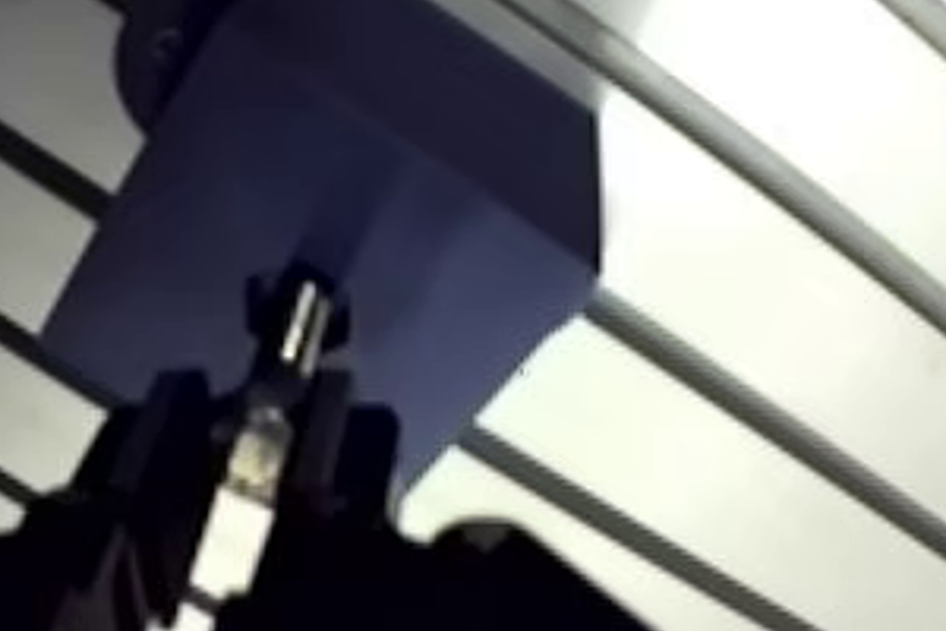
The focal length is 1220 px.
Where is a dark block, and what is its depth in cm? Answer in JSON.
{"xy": [370, 156], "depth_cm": 19.1}
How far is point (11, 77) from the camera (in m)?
0.264
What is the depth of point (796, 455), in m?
0.300
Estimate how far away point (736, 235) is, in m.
0.268
